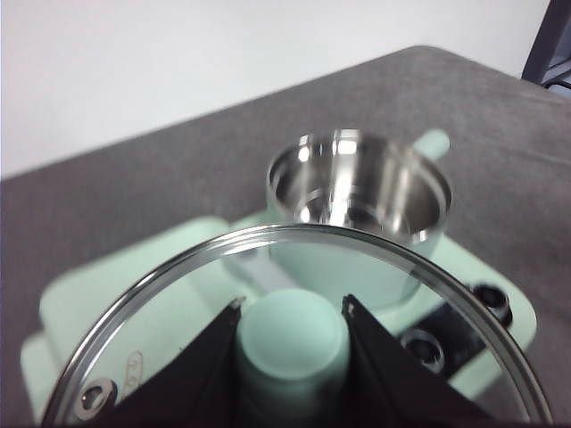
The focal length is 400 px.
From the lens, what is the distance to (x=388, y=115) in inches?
27.79

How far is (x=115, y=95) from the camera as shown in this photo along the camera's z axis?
590 mm

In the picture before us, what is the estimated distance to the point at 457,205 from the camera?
538 mm

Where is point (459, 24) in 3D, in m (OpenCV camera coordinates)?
(0.412, -0.471, 1.007)

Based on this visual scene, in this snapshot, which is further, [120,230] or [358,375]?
[120,230]

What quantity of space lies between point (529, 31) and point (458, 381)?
132.7 cm

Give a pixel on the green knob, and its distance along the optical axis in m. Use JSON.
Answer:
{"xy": [292, 342], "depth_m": 0.101}

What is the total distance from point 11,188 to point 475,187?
0.630 m

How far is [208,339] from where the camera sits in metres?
0.096

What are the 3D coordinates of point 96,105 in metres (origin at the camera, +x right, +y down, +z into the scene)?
(-0.279, -0.156, 0.581)

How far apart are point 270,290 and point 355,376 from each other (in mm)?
87

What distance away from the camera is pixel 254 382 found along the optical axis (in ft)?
0.318

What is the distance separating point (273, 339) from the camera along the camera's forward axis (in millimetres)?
101

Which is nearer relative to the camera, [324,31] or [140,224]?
[140,224]

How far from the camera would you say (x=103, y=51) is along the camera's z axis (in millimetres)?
546

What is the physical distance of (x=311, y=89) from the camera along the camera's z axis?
0.770 metres

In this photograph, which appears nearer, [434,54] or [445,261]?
[445,261]

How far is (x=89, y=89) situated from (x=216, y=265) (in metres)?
0.494
